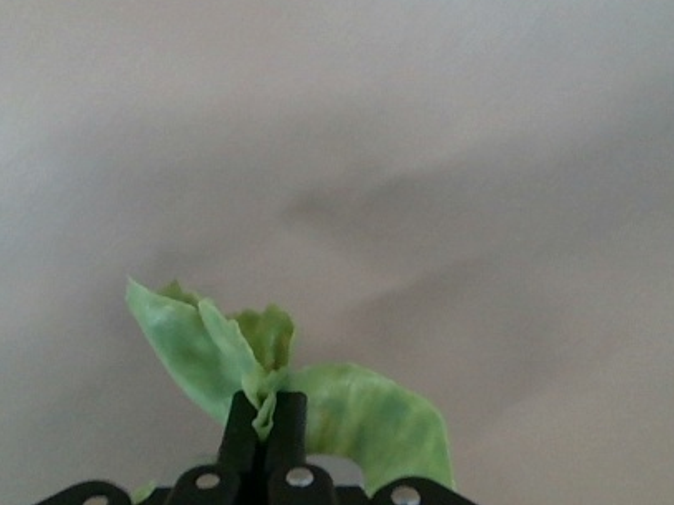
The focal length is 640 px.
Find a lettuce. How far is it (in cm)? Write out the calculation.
Location: (365, 418)
Edge pixels: (130, 309), (449, 459)
Span in the image = √((449 - 130)² + (459 - 309)²) = 353 px
Real span ≈ 8.7 cm
Depth = focal length × real span / span in the image = 640 × 8.7 / 353 = 15.8 cm
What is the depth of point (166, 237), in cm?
22.8
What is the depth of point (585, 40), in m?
0.20
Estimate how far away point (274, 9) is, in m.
0.21
